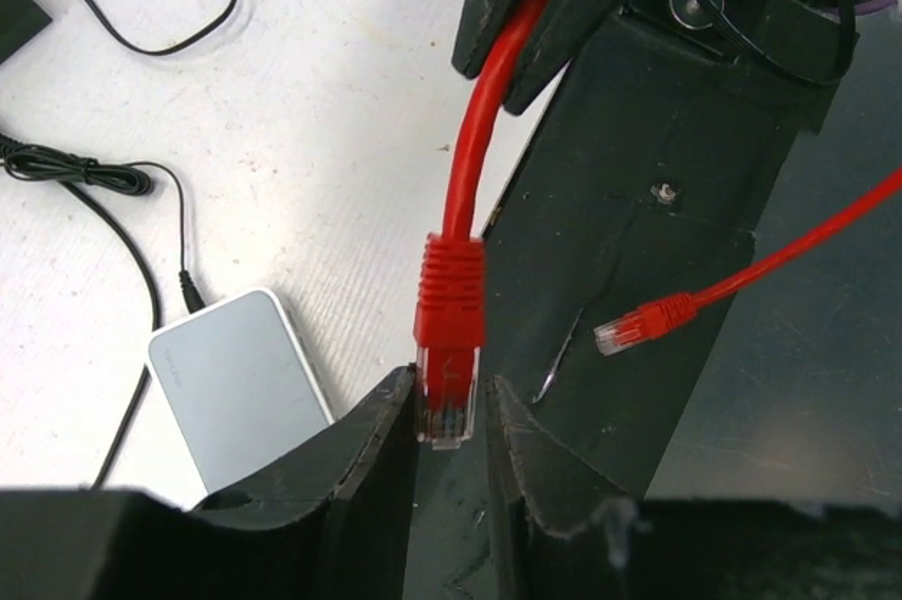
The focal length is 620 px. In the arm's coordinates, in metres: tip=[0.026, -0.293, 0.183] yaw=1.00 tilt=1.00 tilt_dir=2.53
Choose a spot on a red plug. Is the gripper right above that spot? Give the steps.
Red plug: pixel (450, 313)
Going straight down, the gripper lands at: (449, 384)
Gap right in the image: about 0.000 m
Gap up in the image: about 0.014 m
Image right, in the arm's axes = (cos(yaw), sin(yaw)) = (cos(1.00), sin(1.00)) = (0.540, 0.841)
Image up, in the arm's axes = (-sin(yaw), cos(yaw)) = (-0.841, 0.540)
Move = gap right * image right + gap up * image up = 0.000 * (0.540, 0.841) + 0.014 * (-0.841, 0.540) = (-0.012, 0.008) m
Goal = tip + move = (0.026, -0.293) + (-0.012, 0.008) = (0.014, -0.285) m
Length of the move = sqrt((-0.012)^2 + 0.008^2) = 0.014 m
Lined up (within 0.02 m)? 0.014 < 0.02, so yes
